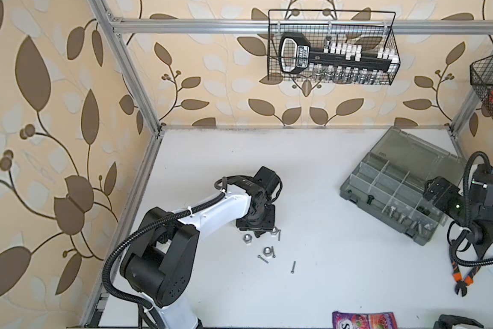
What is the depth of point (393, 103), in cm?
118.1
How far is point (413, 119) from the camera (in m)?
1.235
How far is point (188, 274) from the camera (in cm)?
50.1
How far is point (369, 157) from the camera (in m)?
1.108
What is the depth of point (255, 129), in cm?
123.0
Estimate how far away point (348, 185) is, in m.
1.051
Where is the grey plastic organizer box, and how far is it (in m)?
(397, 172), 1.065 m
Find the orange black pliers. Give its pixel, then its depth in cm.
(462, 283), 84.4 cm
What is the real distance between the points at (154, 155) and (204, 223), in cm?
74.7
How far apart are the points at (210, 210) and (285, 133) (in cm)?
70.2
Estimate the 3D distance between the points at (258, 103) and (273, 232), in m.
0.493
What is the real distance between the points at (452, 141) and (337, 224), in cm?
57.4
